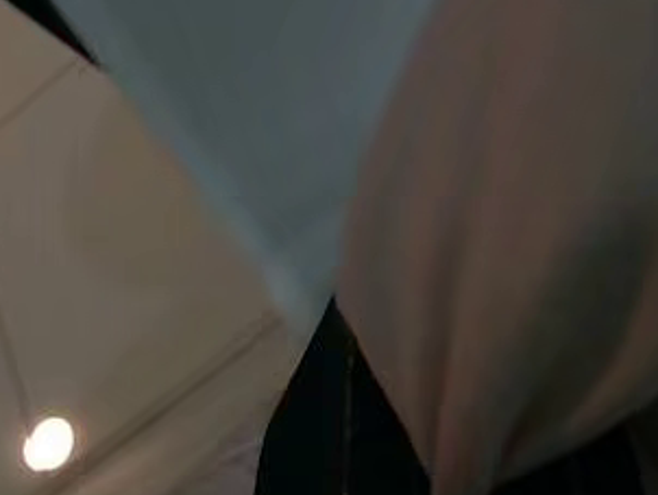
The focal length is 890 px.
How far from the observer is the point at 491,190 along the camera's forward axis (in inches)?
2.72

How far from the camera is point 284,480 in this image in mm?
69

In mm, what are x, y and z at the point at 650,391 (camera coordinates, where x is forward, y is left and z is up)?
(71, -26, -11)

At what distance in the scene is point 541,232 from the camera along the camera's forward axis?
6.8 cm

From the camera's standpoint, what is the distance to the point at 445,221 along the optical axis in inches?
2.75

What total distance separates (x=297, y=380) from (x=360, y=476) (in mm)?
10

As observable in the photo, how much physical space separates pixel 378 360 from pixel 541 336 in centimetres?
1.3

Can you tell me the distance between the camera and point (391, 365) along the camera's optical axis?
70mm

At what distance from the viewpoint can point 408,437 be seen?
6.9 centimetres

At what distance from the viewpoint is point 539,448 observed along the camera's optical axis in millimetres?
68

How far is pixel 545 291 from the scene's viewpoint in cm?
6.7

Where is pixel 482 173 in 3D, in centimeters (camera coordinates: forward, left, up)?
(6.9, -1.2, 0.6)

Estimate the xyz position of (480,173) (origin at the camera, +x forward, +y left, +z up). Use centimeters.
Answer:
(7.0, -1.2, 0.6)

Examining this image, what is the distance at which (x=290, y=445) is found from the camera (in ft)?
0.231
